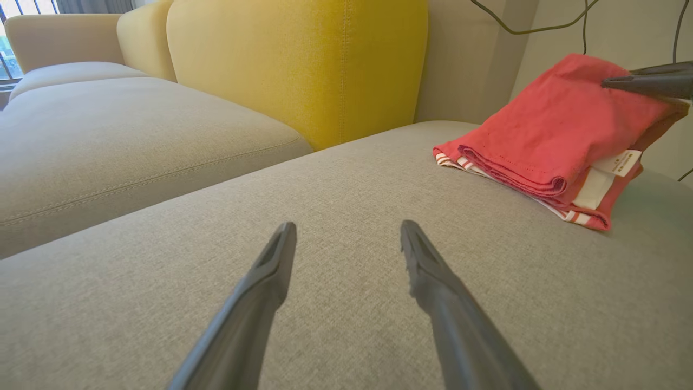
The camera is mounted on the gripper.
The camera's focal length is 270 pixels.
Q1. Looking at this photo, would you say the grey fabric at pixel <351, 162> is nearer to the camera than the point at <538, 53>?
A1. yes

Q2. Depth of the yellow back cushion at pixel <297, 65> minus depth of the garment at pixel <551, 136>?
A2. 314 mm

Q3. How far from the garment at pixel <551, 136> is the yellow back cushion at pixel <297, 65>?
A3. 495 mm

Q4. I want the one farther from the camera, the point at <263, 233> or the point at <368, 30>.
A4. the point at <368, 30>

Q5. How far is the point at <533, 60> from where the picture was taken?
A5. 689 mm

